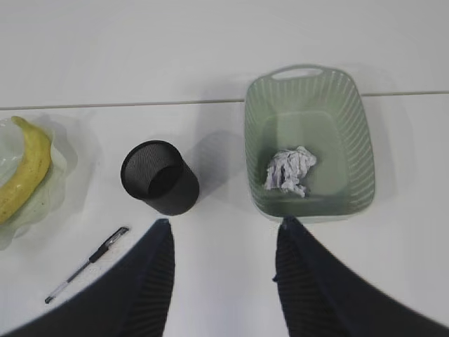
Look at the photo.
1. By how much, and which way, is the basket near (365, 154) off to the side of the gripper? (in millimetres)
188 right
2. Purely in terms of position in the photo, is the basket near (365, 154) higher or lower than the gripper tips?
higher
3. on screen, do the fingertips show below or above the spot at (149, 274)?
above
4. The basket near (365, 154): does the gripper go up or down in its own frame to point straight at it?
down
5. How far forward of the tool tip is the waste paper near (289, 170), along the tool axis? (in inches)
12.8
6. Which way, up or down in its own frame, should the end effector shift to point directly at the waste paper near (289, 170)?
down
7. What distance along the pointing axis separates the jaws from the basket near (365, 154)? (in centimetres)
29.9
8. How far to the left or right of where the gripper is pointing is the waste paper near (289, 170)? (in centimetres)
9.9 right
